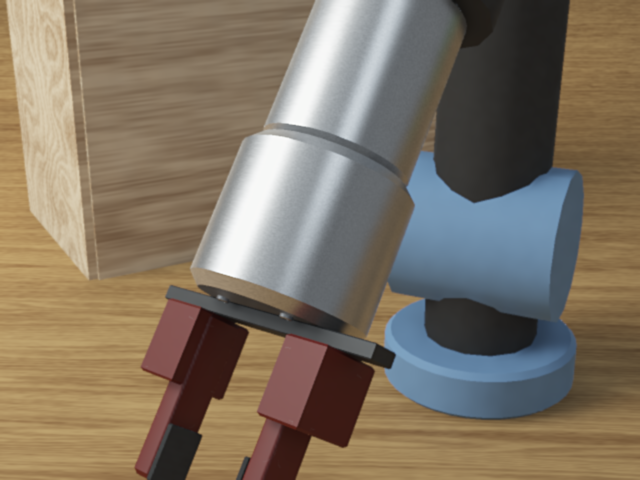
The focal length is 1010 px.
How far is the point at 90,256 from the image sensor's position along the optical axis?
883 mm

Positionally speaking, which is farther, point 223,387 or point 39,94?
point 39,94

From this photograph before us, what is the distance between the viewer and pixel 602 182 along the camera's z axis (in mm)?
1141

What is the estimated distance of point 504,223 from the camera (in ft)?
2.097

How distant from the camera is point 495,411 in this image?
668 millimetres

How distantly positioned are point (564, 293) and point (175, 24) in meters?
0.393

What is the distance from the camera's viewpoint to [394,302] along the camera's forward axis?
0.846 m

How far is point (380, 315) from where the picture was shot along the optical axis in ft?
2.701

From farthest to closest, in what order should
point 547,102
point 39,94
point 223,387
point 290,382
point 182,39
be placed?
point 39,94
point 182,39
point 547,102
point 223,387
point 290,382

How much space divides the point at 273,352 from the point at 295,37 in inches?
11.90

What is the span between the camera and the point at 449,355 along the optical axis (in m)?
0.685

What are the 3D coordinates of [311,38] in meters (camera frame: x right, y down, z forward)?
(-0.003, -0.075, 0.377)

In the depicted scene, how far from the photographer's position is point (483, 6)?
14.92 inches

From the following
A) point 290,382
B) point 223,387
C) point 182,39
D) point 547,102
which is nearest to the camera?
point 290,382

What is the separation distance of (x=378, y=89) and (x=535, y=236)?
295 millimetres

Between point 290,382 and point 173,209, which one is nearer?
point 290,382

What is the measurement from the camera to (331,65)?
366mm

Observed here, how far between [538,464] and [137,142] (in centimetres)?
43.7

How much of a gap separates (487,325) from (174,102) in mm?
353

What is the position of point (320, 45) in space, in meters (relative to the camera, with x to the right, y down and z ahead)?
(0.000, -0.071, 0.372)

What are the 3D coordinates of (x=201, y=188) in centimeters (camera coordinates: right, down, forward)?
(-10.6, -4.6, 91.0)

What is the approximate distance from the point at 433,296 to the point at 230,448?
6.66 inches
